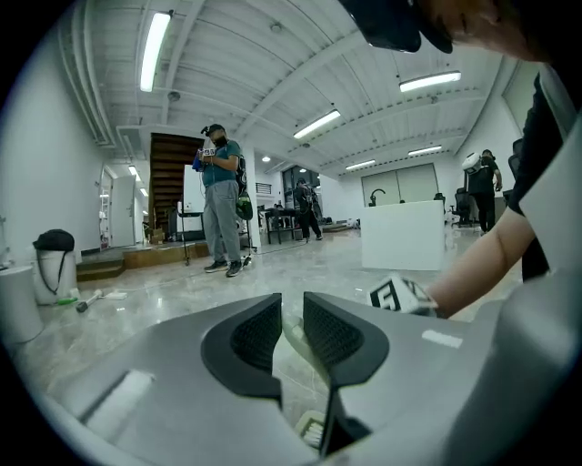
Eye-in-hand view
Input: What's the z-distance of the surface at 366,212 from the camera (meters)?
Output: About 1.156 m
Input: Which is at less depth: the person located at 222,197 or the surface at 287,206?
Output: The person located at 222,197
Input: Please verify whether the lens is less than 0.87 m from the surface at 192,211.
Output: No
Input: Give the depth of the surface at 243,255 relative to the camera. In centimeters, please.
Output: About 229.9 cm
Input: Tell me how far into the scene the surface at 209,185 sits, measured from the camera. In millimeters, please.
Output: About 1355 mm
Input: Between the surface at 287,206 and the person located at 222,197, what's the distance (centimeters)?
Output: About 453.9 cm
